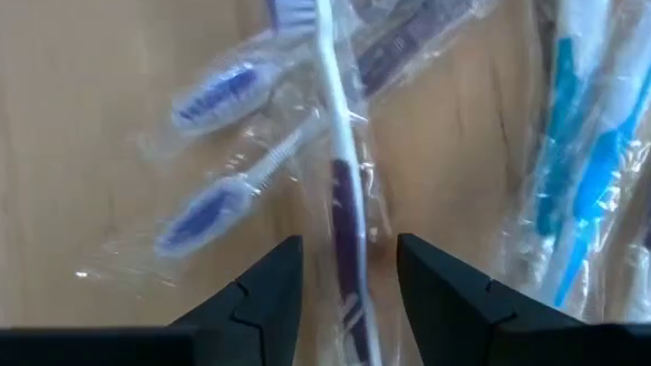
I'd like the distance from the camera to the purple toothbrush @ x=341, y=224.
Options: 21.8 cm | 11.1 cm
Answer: 11.1 cm
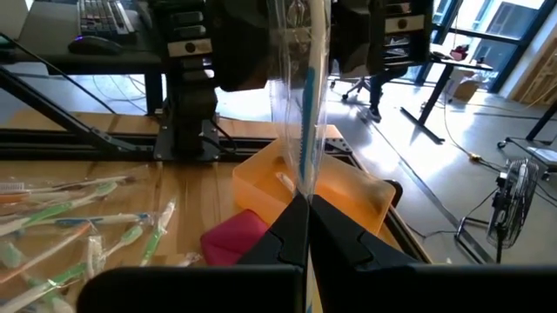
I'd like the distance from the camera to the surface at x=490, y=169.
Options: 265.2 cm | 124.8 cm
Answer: 265.2 cm
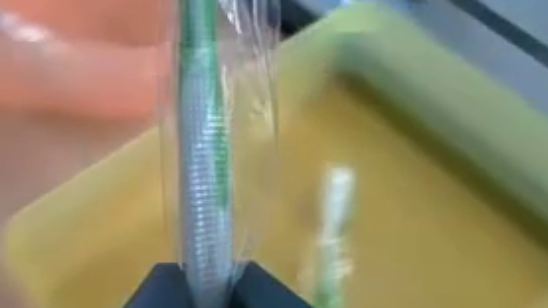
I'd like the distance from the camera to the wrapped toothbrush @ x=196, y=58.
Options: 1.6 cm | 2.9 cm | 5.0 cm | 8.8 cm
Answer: 8.8 cm
